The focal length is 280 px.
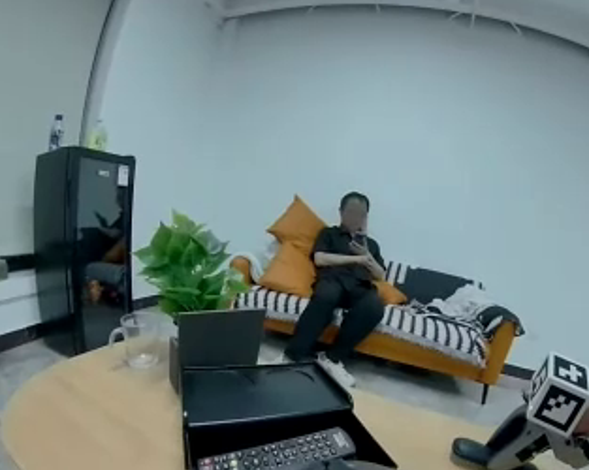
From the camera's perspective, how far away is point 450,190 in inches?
77.21

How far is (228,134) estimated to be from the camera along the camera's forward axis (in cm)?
263.5

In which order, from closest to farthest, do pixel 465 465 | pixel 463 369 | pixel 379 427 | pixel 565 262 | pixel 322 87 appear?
1. pixel 465 465
2. pixel 379 427
3. pixel 463 369
4. pixel 565 262
5. pixel 322 87

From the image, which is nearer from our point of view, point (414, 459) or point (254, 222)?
point (414, 459)

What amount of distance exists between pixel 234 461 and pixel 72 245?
138.9cm

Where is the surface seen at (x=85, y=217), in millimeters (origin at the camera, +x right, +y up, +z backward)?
(-1003, 140, -1278)

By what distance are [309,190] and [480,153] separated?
1316mm

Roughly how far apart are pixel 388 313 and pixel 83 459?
153.8cm

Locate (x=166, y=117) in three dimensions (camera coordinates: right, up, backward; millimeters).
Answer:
(-1009, 976, -2274)

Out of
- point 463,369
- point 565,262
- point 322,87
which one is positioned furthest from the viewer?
point 322,87

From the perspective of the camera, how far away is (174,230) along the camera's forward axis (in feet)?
1.76

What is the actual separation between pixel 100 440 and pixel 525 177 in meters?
2.54

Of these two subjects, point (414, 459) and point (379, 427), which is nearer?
point (414, 459)

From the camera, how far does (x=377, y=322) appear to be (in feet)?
4.54

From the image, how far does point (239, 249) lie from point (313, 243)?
0.83 metres

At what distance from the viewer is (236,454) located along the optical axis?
0.27 metres

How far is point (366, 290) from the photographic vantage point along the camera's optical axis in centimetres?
156.1

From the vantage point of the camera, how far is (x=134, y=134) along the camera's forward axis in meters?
2.02

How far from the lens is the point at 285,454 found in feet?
0.87

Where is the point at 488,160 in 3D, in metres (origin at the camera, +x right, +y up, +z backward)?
(1.364, 0.616, -1.873)

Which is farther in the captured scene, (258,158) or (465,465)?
(258,158)

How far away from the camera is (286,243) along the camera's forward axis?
1.94m

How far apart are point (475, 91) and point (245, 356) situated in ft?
7.96
